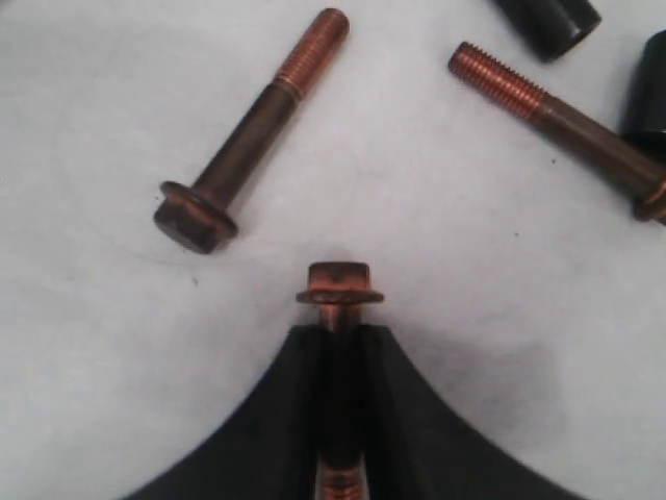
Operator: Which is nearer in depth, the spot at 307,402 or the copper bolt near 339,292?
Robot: spot at 307,402
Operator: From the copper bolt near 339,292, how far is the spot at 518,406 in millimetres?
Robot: 56
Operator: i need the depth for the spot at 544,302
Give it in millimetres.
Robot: 133
